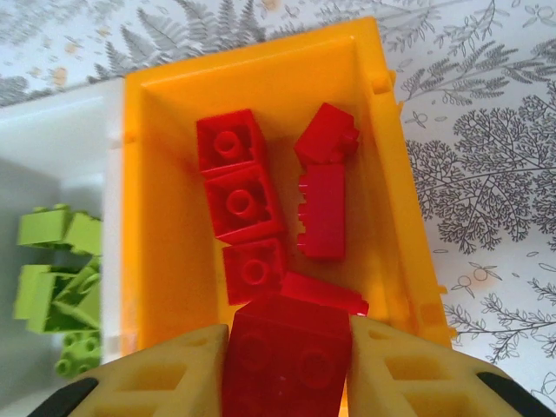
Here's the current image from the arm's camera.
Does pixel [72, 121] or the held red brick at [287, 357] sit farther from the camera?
pixel [72, 121]
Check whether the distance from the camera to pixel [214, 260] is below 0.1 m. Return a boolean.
false
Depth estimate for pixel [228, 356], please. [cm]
8
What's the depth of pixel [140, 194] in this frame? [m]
0.15
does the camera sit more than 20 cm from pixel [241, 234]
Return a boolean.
false
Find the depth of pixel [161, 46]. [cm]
26
